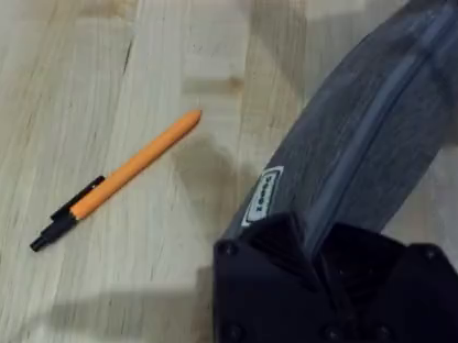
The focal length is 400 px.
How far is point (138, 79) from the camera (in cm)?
30.2
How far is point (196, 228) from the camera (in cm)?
26.8
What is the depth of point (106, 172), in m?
0.279
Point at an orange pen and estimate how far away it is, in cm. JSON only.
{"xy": [102, 188], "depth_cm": 26.6}
